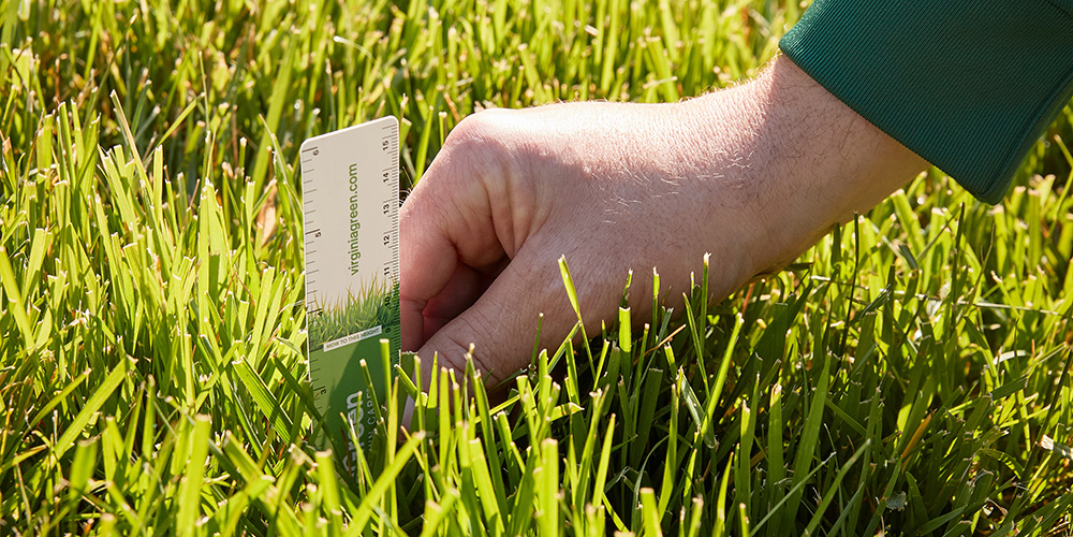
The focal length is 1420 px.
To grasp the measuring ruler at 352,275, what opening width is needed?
28 mm
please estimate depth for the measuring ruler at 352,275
448 mm
